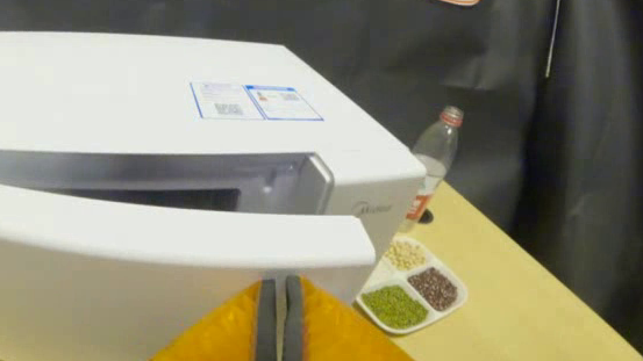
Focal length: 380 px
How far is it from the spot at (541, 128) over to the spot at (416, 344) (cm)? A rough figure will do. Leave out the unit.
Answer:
75
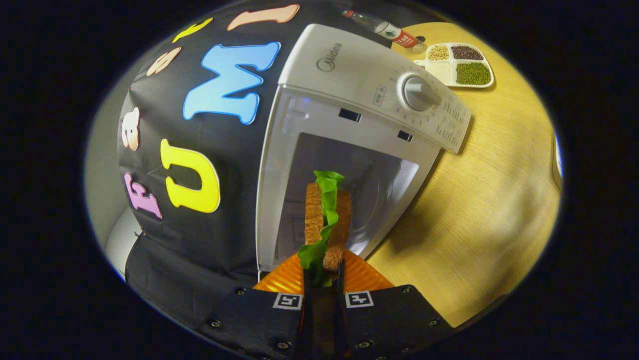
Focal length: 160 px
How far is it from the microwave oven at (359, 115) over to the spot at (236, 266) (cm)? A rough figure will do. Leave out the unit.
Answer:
83
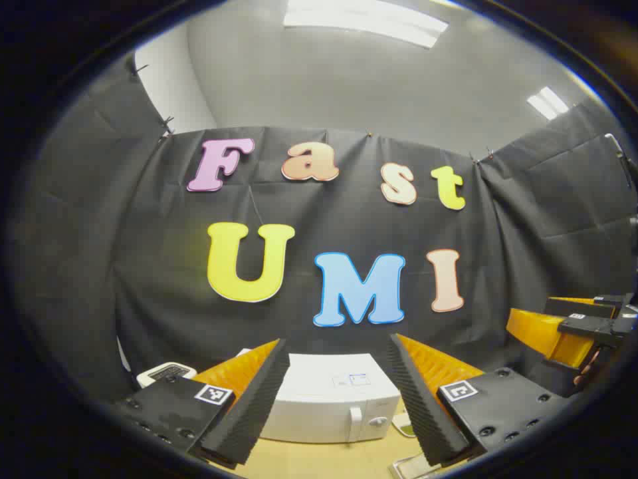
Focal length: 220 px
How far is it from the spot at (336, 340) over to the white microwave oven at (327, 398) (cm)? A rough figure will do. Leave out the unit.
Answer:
37
